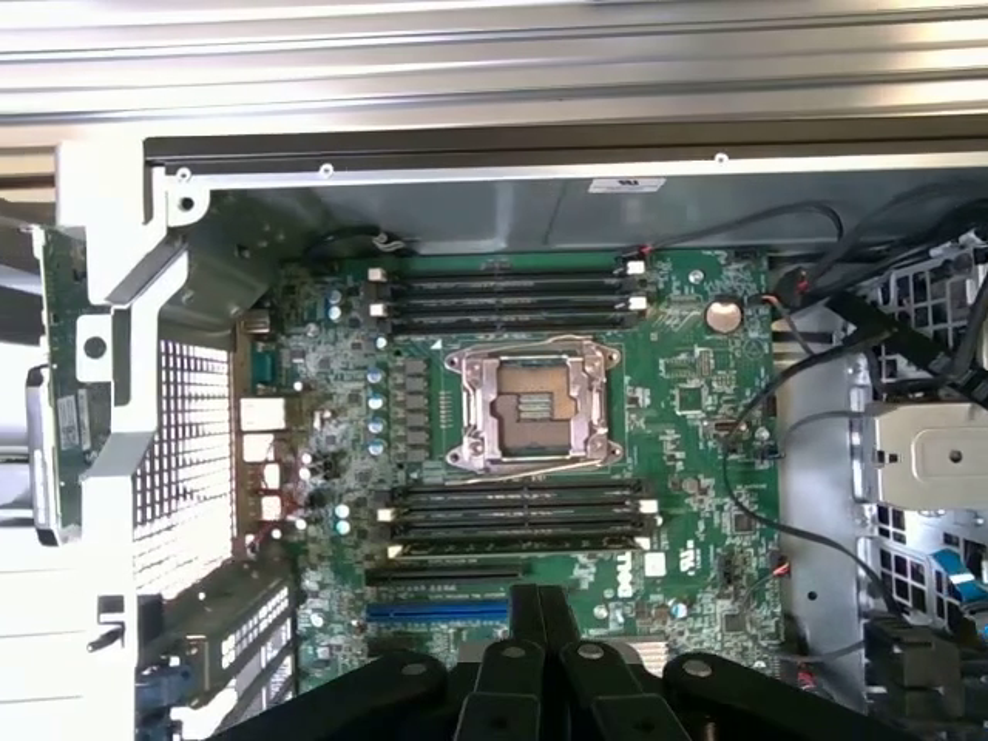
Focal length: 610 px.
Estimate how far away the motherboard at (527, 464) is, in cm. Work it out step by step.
Actual size ≈ 28.5 cm
Edges: (278, 474), (776, 456)
Size in the image = sqrt((776 - 278)^2 + (474 - 456)^2) = 498 px
Depth = focal length * actual size / size in the image = 610 * 28.5 / 498 = 34.9 cm
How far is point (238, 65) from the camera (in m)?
0.385
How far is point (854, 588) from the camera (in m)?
0.366
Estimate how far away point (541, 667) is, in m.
0.100
